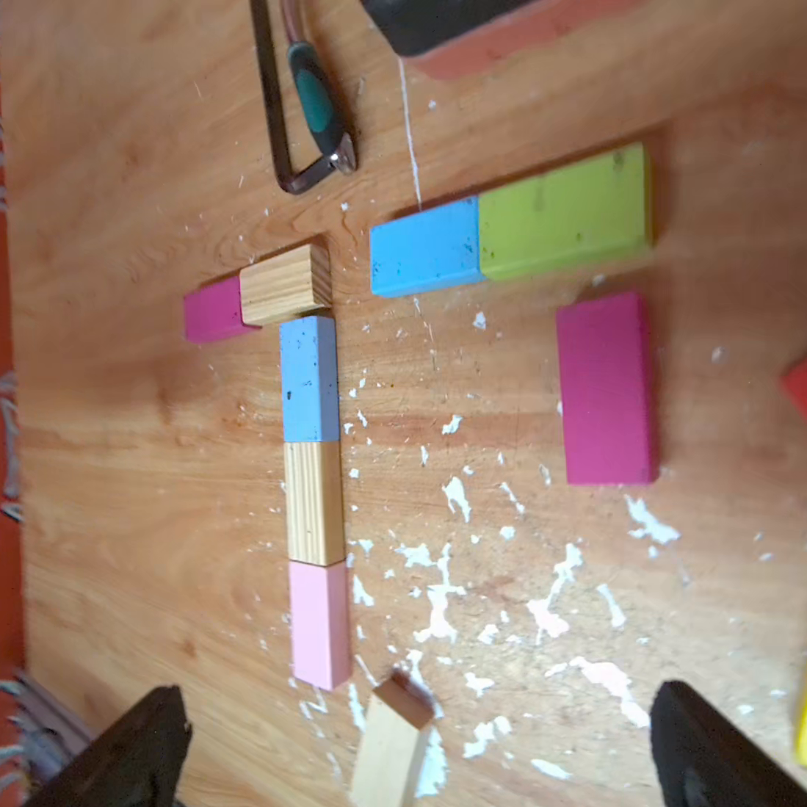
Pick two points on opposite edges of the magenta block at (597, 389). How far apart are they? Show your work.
Physical size: about 2.9 cm
Opposite edges: (562, 392), (650, 387)
Size in the image = sqrt((650 - 562)^2 + (392 - 387)^2) = 88 px
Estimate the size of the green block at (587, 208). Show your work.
Physical size: about 6.2 cm
Opposite edges: (479, 230), (647, 197)
Size in the image = sqrt((647 - 479)^2 + (230 - 197)^2) = 171 px
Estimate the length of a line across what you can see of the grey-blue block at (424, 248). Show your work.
Physical size: about 3.2 cm
Opposite edges: (418, 213), (433, 289)
Size in the image = sqrt((433 - 418)^2 + (289 - 213)^2) = 77 px
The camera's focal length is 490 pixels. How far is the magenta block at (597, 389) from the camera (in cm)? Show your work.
Depth = focal length * physical size / size in the image = 490 * 2.9 / 88 = 16.1 cm
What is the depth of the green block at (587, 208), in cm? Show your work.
Depth = focal length * physical size / size in the image = 490 * 6.2 / 171 = 17.8 cm
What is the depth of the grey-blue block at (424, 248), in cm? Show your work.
Depth = focal length * physical size / size in the image = 490 * 3.2 / 77 = 20.4 cm
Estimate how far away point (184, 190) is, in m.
0.347
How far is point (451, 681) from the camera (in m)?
0.228
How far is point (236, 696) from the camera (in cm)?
33.0
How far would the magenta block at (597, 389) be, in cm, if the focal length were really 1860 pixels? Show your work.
Depth = focal length * physical size / size in the image = 1860 * 2.9 / 88 = 61.3 cm
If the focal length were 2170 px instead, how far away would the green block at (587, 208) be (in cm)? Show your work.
Depth = focal length * physical size / size in the image = 2170 * 6.2 / 171 = 78.7 cm
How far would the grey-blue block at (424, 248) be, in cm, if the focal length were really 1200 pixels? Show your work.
Depth = focal length * physical size / size in the image = 1200 * 3.2 / 77 = 49.9 cm
